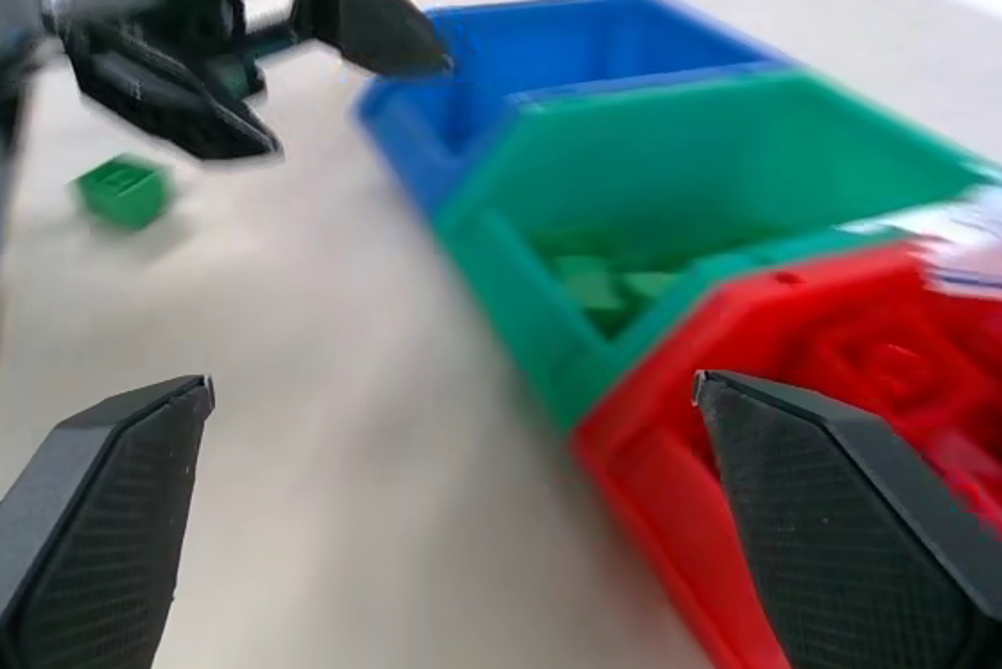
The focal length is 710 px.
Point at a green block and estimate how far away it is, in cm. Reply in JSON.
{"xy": [126, 191], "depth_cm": 34.3}
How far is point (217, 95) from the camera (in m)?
0.20
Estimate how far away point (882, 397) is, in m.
0.20
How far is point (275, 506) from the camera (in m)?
0.23
